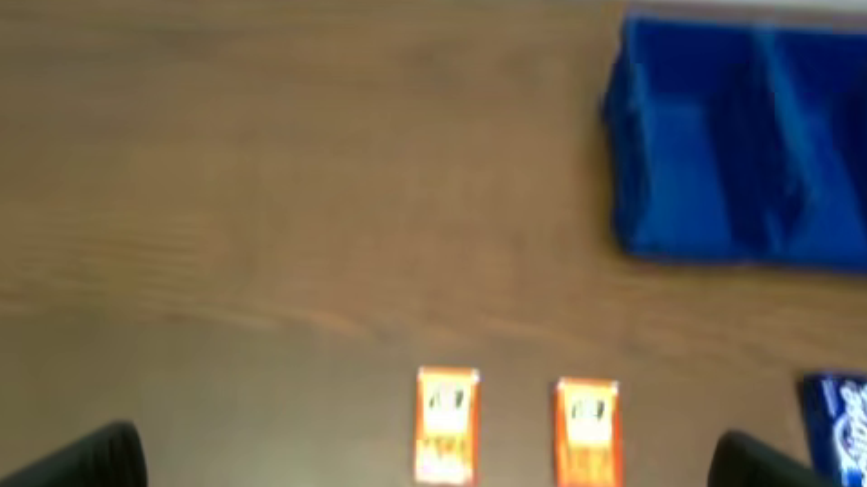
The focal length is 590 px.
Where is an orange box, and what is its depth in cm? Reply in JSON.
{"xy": [590, 442], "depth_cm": 34.9}
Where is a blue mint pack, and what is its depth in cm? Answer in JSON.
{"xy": [844, 408], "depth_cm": 34.1}
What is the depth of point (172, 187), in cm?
43.4
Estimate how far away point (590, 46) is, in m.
0.507
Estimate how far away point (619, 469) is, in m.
0.344
